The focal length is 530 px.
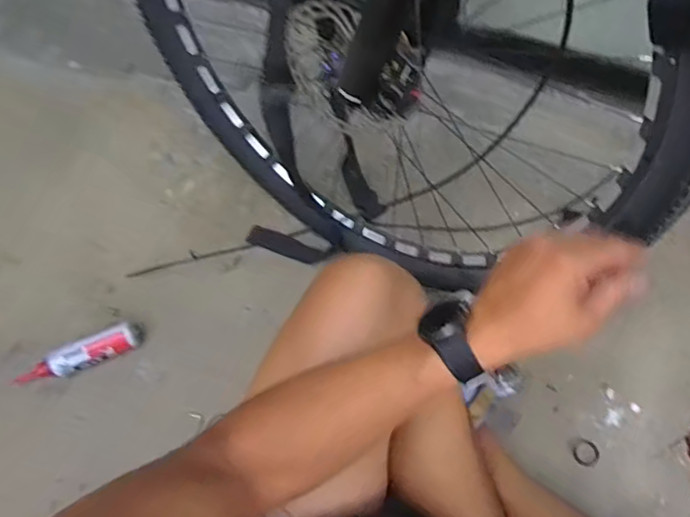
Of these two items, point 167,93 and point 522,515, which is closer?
point 522,515

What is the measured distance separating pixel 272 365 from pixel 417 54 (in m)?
0.340

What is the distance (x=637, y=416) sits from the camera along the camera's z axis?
72.6 cm

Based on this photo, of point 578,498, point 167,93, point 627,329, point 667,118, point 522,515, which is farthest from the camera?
point 167,93

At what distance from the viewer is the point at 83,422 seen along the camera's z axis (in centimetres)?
79.8

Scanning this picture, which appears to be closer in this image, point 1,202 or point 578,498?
point 578,498

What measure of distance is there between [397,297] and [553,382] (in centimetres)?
33.7

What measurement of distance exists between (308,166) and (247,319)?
0.858ft

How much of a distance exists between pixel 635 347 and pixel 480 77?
64.7 centimetres

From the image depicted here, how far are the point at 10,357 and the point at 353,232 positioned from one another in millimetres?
572

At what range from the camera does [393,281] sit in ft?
1.866

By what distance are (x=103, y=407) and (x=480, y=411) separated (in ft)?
1.783

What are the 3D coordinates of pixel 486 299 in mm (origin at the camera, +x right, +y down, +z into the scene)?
(116, 34, 425)

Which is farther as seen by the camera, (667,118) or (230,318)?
(230,318)

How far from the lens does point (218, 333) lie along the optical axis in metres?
0.845

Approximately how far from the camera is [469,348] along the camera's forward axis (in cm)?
40.6

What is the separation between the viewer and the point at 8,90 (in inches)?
48.86

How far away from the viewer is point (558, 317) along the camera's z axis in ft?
1.242

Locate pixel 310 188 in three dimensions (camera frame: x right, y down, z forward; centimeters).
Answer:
(-5.0, -10.3, 78.6)

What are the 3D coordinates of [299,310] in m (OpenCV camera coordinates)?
(-0.050, 0.058, 0.595)

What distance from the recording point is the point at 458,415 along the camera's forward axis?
590 millimetres

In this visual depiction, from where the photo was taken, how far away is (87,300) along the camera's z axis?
0.911 meters

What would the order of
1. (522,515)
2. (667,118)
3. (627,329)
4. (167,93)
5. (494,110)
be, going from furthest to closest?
(167,93), (494,110), (627,329), (522,515), (667,118)
